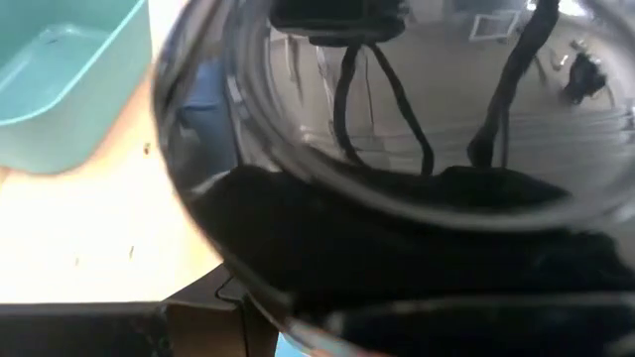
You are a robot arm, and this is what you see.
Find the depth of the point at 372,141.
About 17.9 centimetres.
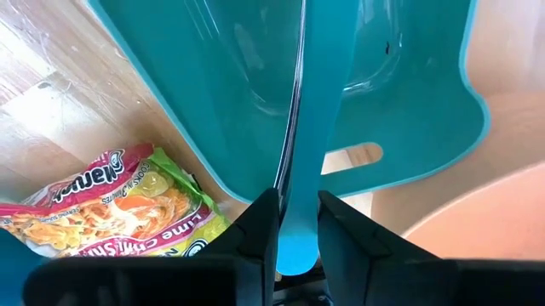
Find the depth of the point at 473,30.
About 13.4 centimetres.
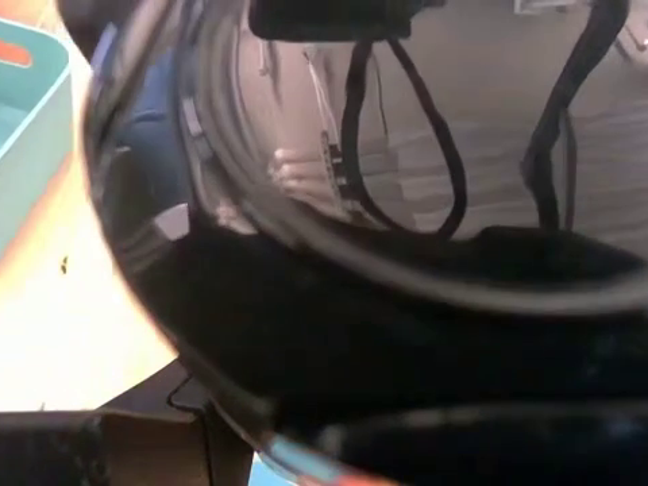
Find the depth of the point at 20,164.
About 20.2 centimetres.
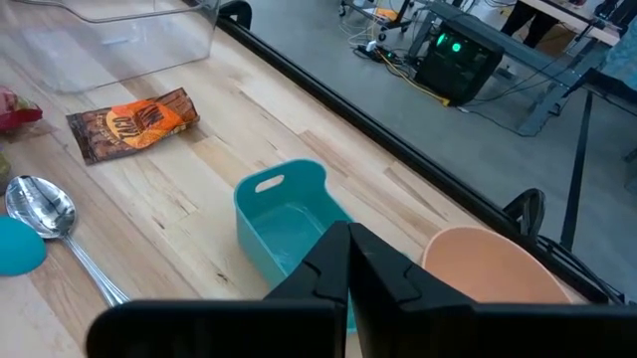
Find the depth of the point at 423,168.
About 46.4 centimetres.
